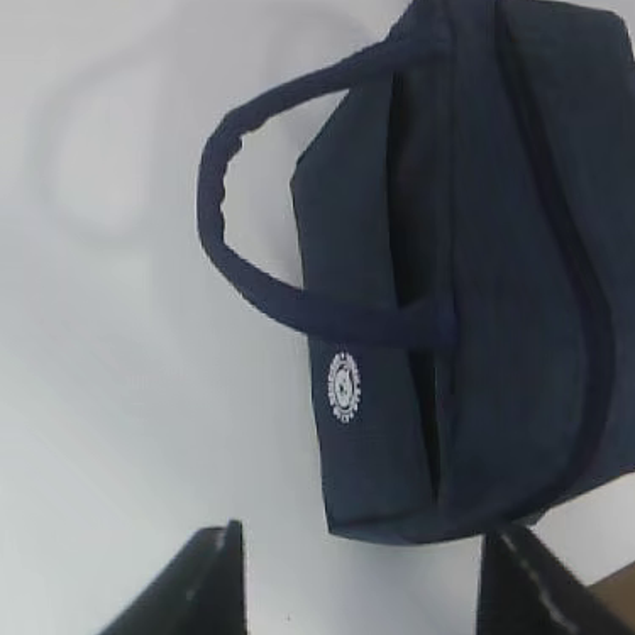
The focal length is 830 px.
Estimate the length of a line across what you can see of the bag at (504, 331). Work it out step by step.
True size ≈ 19.9 cm
Edge pixels: (376, 46), (577, 492)
Apparent size = √((577 − 376)² + (492 − 46)²) = 489 px
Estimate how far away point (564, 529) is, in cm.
47.0
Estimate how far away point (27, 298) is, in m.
0.46
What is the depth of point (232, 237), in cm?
48.9
